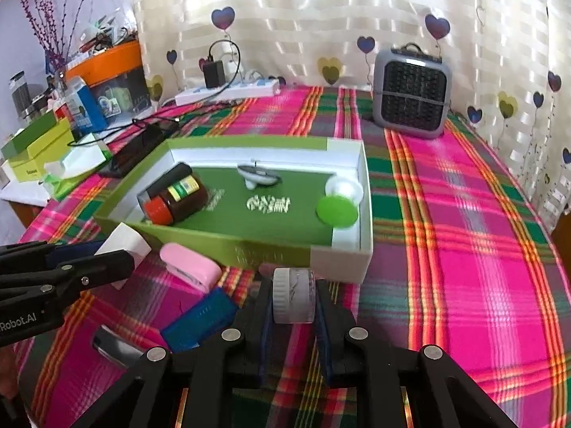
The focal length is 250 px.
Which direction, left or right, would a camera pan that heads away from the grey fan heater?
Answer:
Left
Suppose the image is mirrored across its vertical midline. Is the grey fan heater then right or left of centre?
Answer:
Left
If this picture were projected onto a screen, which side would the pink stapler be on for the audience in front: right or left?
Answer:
Left
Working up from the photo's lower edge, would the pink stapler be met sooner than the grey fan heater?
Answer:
Yes
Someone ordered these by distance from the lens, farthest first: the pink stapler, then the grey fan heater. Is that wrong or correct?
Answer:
Wrong
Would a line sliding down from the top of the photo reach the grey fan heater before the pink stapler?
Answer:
Yes
